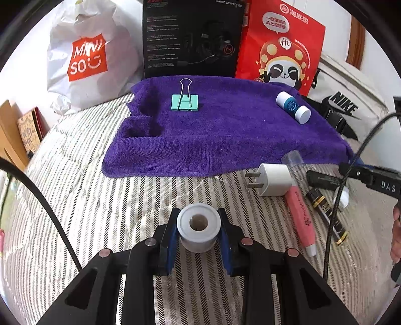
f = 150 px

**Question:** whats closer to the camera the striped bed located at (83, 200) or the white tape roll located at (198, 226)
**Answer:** the white tape roll

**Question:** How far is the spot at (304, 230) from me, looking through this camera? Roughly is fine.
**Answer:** 4 inches

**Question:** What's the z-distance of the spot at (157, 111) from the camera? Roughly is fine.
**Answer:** 9 inches

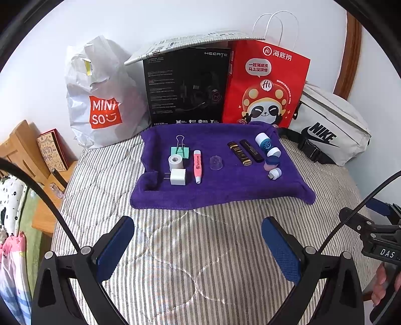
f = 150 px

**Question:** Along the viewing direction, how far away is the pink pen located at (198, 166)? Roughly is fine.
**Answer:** 13 inches

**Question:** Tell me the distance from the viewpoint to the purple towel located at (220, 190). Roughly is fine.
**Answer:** 10 inches

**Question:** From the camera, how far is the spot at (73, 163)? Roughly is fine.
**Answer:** 23 inches

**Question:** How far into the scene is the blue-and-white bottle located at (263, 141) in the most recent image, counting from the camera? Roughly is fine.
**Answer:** 14 inches

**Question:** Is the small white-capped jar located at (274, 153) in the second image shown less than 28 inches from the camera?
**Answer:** yes

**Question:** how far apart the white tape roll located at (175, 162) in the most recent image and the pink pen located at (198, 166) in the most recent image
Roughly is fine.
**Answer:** 2 inches

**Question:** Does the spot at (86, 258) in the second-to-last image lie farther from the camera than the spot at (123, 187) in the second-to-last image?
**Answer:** no

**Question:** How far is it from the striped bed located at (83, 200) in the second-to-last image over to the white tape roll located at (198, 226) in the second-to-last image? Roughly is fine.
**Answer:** 5 inches

